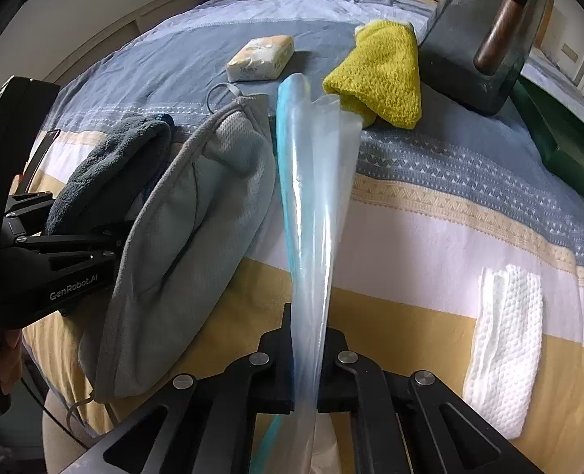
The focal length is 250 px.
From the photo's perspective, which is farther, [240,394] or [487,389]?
[487,389]

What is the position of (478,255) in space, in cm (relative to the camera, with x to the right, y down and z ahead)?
(12.8, 1.1, 13.9)

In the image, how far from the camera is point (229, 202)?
0.504 feet

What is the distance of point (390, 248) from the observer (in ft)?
0.485

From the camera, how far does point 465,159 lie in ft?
0.569

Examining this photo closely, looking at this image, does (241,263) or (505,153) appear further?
(505,153)

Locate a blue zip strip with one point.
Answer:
(284, 146)

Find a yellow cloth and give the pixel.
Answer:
[381, 73]

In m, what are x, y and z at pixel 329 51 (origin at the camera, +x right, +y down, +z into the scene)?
(0.046, -0.244, 0.262)

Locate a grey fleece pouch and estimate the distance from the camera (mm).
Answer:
[187,229], 141 mm

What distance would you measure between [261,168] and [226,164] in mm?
22

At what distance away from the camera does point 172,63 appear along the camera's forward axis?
295mm

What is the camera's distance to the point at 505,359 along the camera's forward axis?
3.95 inches

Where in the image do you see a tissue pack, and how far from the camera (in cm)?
(260,56), 21.6 cm

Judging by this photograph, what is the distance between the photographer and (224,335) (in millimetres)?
133

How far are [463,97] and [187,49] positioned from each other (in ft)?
1.412

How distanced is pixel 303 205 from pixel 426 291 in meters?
0.092

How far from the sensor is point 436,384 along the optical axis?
0.193ft

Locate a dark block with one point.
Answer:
(481, 40)

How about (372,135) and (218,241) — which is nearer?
(218,241)

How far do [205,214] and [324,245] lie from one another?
3.42 inches

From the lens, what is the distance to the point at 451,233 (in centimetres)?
14.8

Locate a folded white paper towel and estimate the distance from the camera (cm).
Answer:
(504, 341), 10.5 cm
